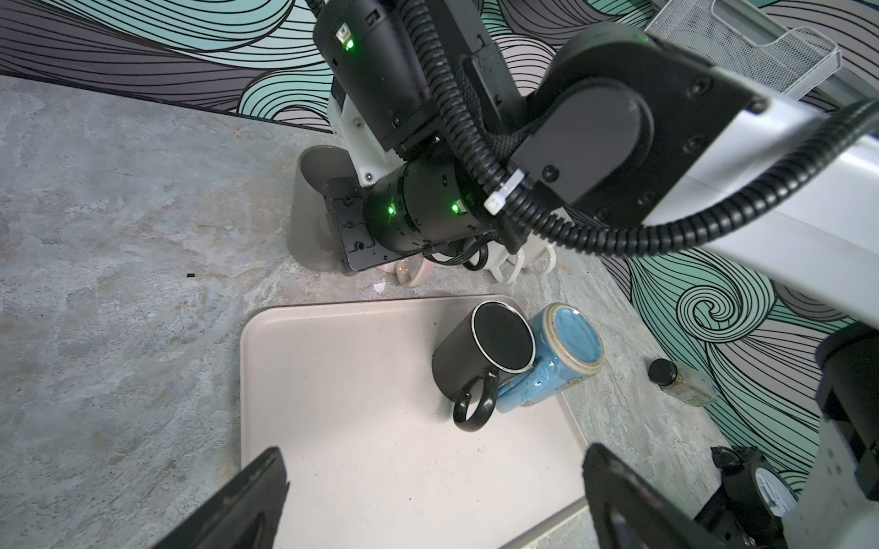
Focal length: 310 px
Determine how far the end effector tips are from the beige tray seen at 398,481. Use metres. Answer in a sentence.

The beige tray seen at 398,481 is located 0.243m from the end effector's fingertips.

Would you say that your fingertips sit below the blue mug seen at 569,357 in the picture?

Yes.

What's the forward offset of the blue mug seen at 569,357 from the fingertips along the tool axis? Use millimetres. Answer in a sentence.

The approach-axis offset between the TCP and the blue mug seen at 569,357 is 191mm.

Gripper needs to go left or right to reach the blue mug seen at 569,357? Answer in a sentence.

Aligning the TCP with the blue mug seen at 569,357 requires a shift to the right.

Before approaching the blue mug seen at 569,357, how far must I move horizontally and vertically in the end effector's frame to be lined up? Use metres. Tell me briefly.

Move the gripper 0.142m right and 0.125m down.

